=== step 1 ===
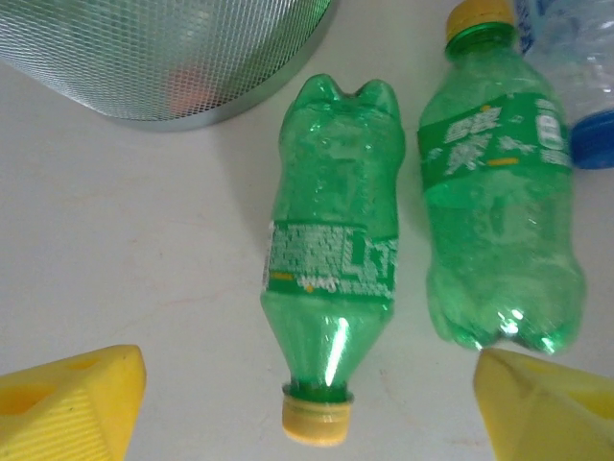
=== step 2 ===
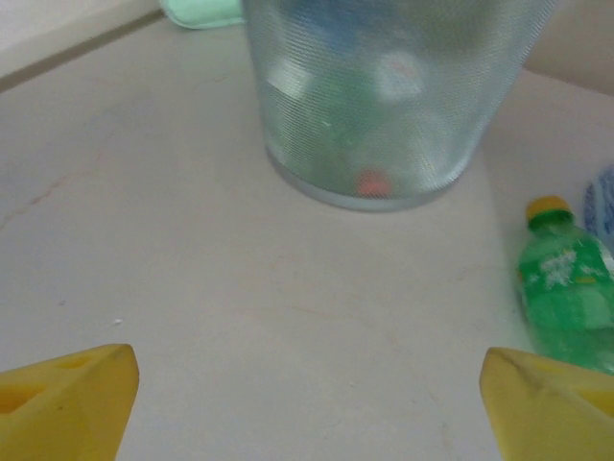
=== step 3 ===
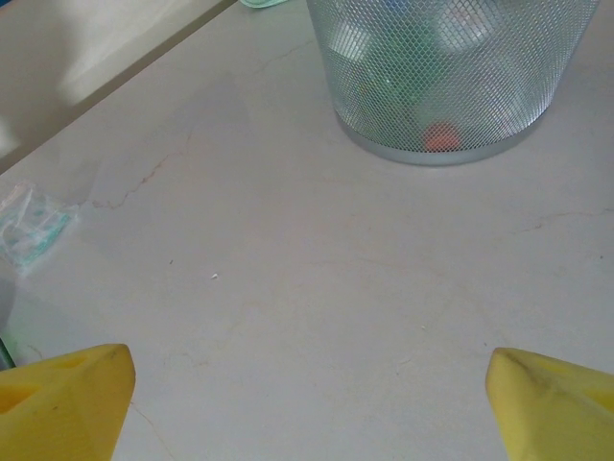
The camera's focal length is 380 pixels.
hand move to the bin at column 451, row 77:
3.9 inches right, then 2.0 inches up, then 8.6 inches forward
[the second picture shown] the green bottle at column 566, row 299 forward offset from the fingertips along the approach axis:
4.6 inches
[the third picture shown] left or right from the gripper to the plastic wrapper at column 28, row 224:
Left
